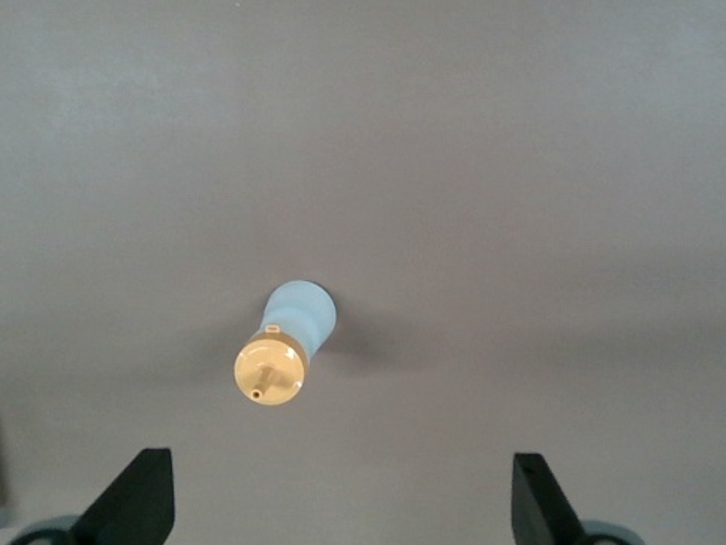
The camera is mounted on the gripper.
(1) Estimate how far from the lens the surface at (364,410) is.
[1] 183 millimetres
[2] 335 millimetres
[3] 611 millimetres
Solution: 3
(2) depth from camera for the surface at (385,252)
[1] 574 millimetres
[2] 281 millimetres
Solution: 1
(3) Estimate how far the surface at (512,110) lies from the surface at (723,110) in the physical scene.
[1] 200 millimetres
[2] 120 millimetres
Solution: 1
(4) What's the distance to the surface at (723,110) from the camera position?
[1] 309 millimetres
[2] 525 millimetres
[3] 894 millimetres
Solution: 2
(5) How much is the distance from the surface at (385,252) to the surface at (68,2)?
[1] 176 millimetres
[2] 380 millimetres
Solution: 2
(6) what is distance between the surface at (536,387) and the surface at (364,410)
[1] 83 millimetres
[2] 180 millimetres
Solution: 2
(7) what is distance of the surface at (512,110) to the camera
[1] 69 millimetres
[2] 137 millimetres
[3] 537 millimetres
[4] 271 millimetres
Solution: 3
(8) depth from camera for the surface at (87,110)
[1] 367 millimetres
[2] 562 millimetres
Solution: 2
